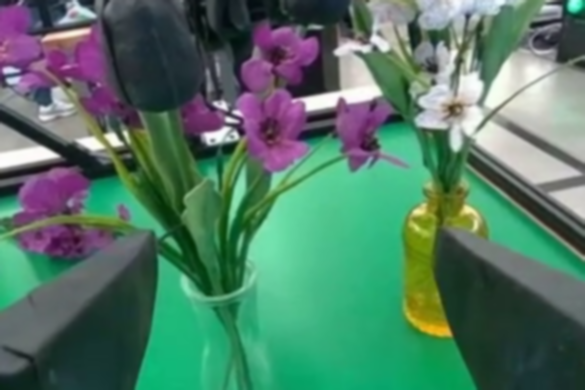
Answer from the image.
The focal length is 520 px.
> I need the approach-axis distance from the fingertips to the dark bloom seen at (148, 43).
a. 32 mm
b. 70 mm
b
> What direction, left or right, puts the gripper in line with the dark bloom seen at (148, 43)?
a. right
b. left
b
